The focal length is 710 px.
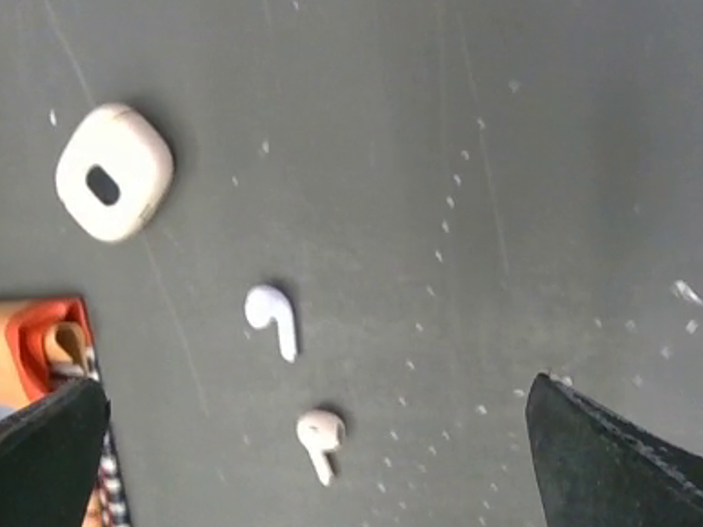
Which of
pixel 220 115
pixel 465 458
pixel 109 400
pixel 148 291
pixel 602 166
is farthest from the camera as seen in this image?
pixel 109 400

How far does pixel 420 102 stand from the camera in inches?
9.97

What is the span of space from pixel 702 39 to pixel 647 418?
12.1 centimetres

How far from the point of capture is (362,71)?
0.854 feet

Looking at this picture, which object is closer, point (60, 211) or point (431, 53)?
point (431, 53)

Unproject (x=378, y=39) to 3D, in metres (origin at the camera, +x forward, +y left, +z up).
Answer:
(0.256, -0.010, 0.079)

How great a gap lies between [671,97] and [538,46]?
4.4 centimetres

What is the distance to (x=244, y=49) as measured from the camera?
0.915ft

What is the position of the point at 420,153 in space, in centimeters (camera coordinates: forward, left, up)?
(25.6, -2.4, 3.9)

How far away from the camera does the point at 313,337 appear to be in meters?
0.286

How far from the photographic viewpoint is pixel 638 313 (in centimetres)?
23.4

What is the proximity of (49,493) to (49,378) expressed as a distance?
0.805ft

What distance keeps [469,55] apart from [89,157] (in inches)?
6.11

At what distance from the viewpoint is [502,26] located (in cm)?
23.8

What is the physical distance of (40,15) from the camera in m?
0.318

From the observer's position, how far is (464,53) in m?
0.244

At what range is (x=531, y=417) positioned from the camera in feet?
0.487

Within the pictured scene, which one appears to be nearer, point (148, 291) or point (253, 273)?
point (253, 273)

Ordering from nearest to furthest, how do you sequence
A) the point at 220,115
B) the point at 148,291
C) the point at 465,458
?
the point at 465,458, the point at 220,115, the point at 148,291

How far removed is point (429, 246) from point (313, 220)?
0.048m

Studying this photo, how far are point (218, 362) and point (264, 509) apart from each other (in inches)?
2.71

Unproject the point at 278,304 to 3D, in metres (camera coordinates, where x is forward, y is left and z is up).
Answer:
(0.282, 0.029, -0.016)
